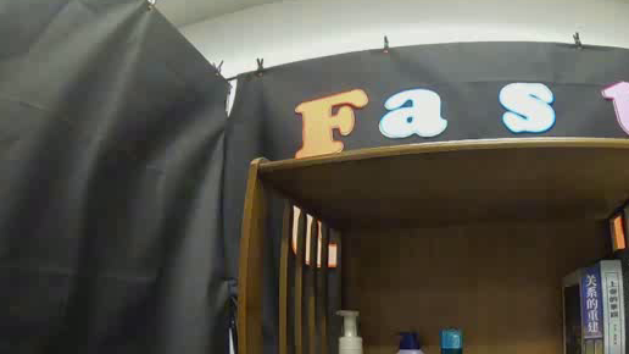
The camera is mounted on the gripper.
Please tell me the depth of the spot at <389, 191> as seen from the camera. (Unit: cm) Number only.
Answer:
58.9
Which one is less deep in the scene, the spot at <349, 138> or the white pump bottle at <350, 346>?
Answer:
white pump bottle at <350, 346>
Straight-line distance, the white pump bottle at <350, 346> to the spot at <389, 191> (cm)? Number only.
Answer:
33.6
